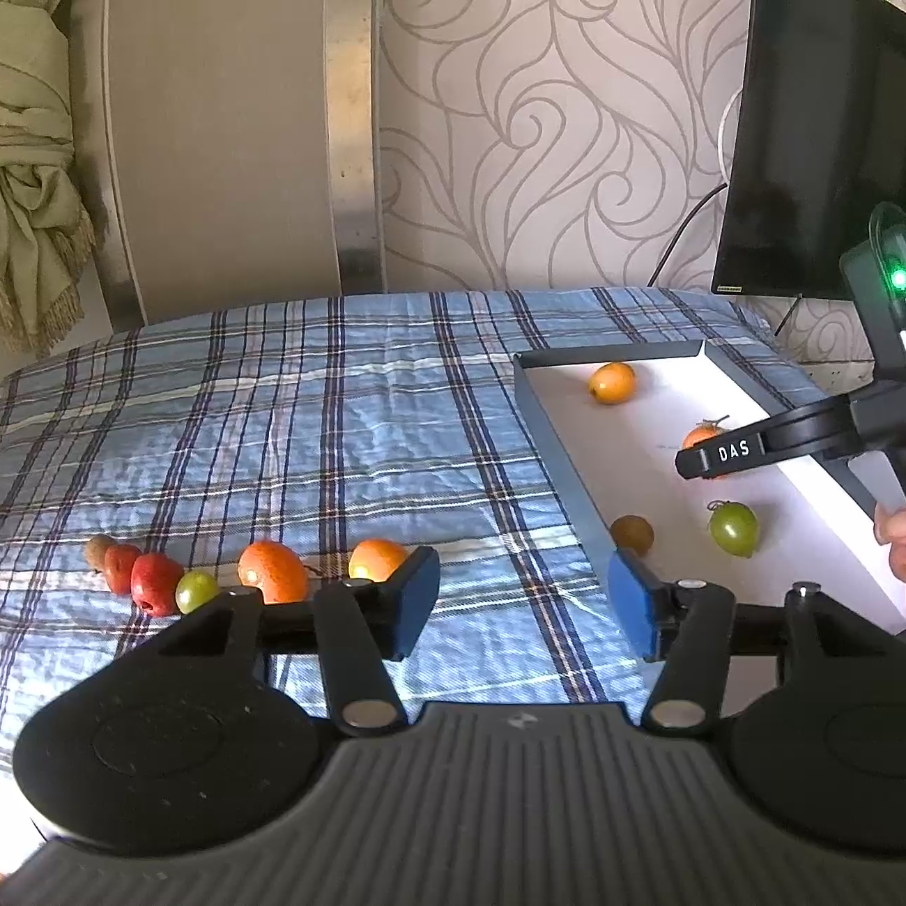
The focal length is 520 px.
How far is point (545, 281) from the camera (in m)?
0.71
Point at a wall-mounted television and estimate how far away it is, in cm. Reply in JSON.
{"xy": [861, 108], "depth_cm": 53.3}
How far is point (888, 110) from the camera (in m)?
0.54
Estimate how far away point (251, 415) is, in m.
0.38
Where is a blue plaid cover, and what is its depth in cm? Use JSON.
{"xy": [318, 426], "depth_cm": 37.2}
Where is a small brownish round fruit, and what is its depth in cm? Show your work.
Location: (632, 533)
Endpoints: (611, 523), (653, 542)
Size in the image = √((653 − 611)² + (542 − 523)²) = 46 px
Actual size ≈ 2.5 cm
Depth = focal length × actual size ÷ size in the image = 520 × 2.5 ÷ 46 = 28.3 cm
